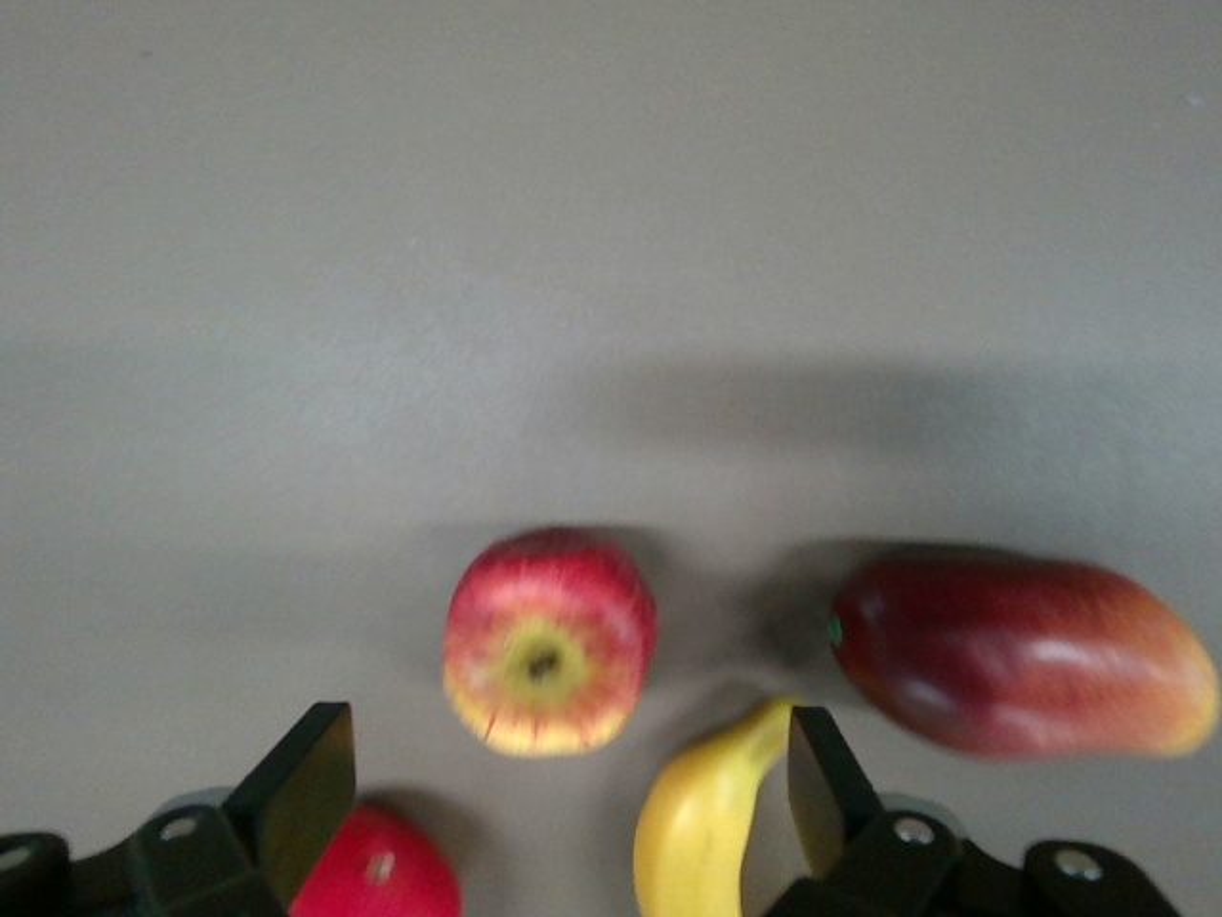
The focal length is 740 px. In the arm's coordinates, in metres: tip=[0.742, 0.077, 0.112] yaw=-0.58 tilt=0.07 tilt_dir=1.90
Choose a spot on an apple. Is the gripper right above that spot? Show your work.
Apple: at (550, 642)
Spot straight below the gripper: (592, 668)
Gap right in the image ≈ -0.013 m
Gap up in the image ≈ 0.008 m
Image right, in the arm's axes = (cos(yaw), sin(yaw)) = (cos(-0.58), sin(-0.58)) = (0.836, -0.548)
Image up, in the arm's axes = (-sin(yaw), cos(yaw)) = (0.548, 0.836)
Move = gap right × image right + gap up × image up = -0.013 × (0.836, -0.548) + 0.008 × (0.548, 0.836) = (-0.006, 0.014) m
Target = tip + move = (0.742, 0.077) + (-0.006, 0.014) = (0.736, 0.091) m
Length of the move = √((-0.006)² + 0.014²) = 0.015 m
Lined up (within 0.02 m)? 0.015 < 0.02, so yes
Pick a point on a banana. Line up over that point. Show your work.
Banana: at (716, 831)
Spot straight below the gripper: (592, 668)
Gap right in the image ≈ 0.038 m
Gap up in the image ≈ -0.069 m
Image right, in the arm's axes = (cos(yaw), sin(yaw)) = (cos(-0.58), sin(-0.58)) = (0.836, -0.548)
Image up, in the arm's axes = (-sin(yaw), cos(yaw)) = (0.548, 0.836)
Move = gap right × image right + gap up × image up = 0.038 × (0.836, -0.548) + (-0.069) × (0.548, 0.836) = (-0.006, -0.079) m
Target = tip + move = (0.742, 0.077) + (-0.006, -0.079) = (0.736, -0.002) m
Length of the move = √((-0.006)² + (-0.079)²) = 0.079 m
Lined up already (within 0.02 m)? 0.079 ≥ 0.02, so no
